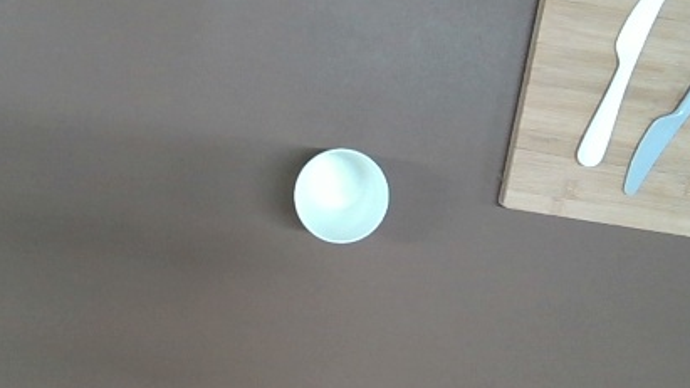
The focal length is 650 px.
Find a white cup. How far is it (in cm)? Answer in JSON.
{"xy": [343, 188], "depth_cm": 58.9}
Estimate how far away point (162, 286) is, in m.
0.623
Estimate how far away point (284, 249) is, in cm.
61.5
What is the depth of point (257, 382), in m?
0.638
